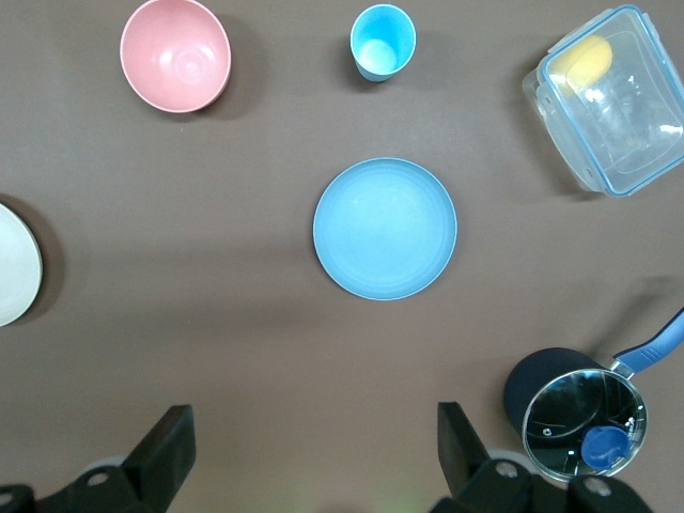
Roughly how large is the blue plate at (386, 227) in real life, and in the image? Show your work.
Real size ≈ 20.1 cm
Edge pixels: (313, 229), (456, 229)
Apparent size = 456 - 313 = 143 px
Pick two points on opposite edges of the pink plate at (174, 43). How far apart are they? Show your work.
Real size ≈ 13.4 cm
Edge pixels: (121, 56), (230, 56)
Apparent size = 230 - 121 = 109 px
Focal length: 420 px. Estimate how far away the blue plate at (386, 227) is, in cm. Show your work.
Depth = focal length · real size / apparent size = 420 · 20.1 / 143 = 59.0 cm
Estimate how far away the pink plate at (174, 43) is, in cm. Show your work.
Depth = focal length · real size / apparent size = 420 · 13.4 / 109 = 51.6 cm
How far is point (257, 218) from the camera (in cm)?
59.0
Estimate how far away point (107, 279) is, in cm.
60.3
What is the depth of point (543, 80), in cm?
49.5
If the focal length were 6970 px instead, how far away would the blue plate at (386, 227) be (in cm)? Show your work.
Depth = focal length · real size / apparent size = 6970 · 20.1 / 143 = 979.7 cm
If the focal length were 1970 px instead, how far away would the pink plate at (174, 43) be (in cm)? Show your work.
Depth = focal length · real size / apparent size = 1970 · 13.4 / 109 = 242.2 cm
